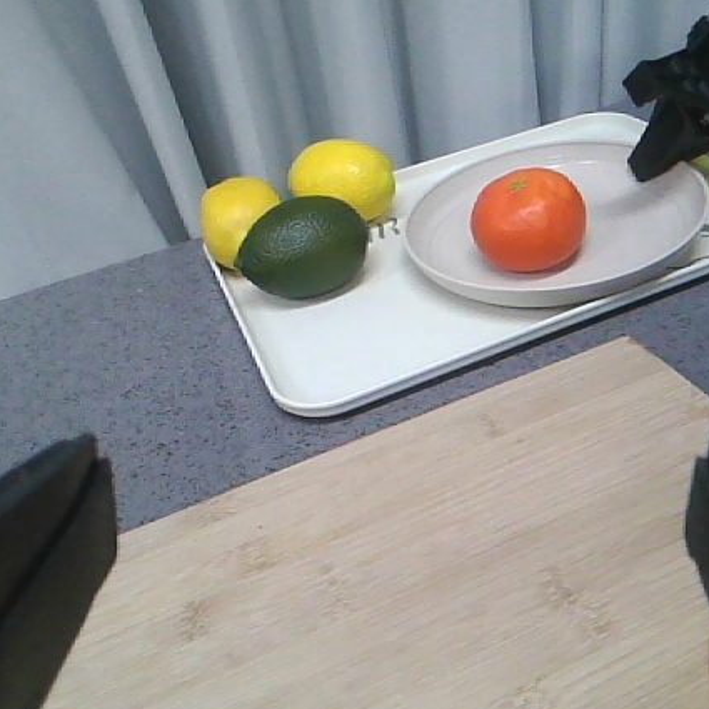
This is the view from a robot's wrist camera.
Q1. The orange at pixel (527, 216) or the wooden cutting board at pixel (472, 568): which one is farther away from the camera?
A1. The orange.

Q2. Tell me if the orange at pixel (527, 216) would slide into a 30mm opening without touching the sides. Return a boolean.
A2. False

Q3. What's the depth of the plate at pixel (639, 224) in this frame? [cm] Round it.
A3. 56cm.

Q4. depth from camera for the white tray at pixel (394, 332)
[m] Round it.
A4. 0.49m.

